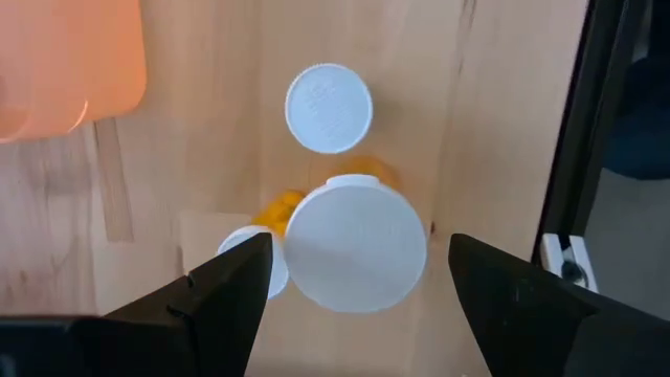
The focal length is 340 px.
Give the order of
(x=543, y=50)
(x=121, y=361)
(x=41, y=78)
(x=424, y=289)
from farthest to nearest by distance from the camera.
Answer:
(x=424, y=289) > (x=543, y=50) > (x=41, y=78) > (x=121, y=361)

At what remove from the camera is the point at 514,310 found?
7.6 centimetres

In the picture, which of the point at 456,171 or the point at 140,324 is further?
the point at 456,171

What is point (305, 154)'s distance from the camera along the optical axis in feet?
0.56

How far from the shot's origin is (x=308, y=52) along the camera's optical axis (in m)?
0.16

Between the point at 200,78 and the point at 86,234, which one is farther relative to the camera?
the point at 86,234

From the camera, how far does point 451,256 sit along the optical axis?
0.350 feet

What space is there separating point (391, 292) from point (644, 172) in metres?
0.15

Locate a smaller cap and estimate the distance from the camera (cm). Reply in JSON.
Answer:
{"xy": [329, 107], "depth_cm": 10.2}

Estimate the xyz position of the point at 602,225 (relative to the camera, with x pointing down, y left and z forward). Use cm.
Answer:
(1.8, -13.8, 17.5)

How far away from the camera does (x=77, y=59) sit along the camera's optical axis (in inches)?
4.78

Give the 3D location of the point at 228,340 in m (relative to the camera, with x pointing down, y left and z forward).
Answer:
(0.032, 0.023, 0.073)

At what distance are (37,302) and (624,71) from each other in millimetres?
337

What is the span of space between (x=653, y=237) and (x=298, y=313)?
0.19 meters

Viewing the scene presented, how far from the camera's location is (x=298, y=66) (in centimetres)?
15.9

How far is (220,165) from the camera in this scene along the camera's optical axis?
0.571ft

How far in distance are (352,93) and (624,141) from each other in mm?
146

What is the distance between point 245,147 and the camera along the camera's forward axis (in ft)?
0.56
